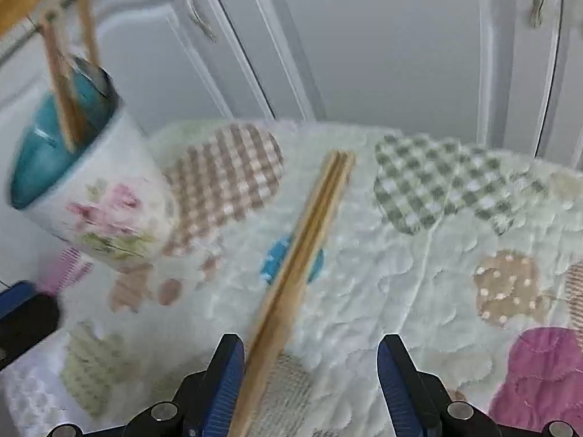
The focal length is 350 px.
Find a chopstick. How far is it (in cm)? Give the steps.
Position in the image: (278, 310)
Endpoints: (262, 304), (295, 316)
Size in the image = √((295 - 262)² + (316 - 304)²) = 35 px
Physical size ≈ 2.3 cm
Depth = focal length × physical size / size in the image = 350 × 2.3 / 35 = 23.0 cm
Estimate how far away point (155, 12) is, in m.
0.416
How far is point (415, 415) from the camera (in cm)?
7.6
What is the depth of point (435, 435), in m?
0.070
